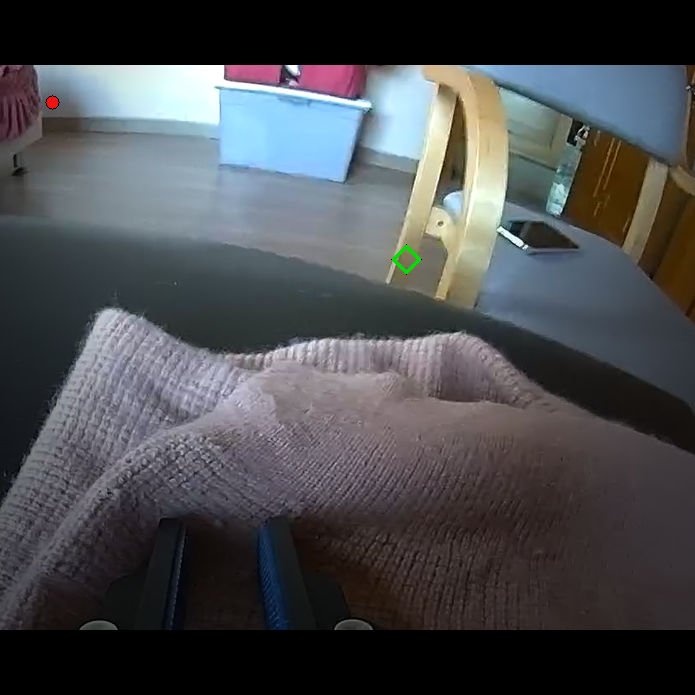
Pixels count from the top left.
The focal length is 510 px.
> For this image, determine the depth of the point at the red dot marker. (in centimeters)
200.5 centimeters.
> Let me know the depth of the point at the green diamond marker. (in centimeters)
88.4 centimeters.
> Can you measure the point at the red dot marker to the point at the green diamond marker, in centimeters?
213.6 centimeters.
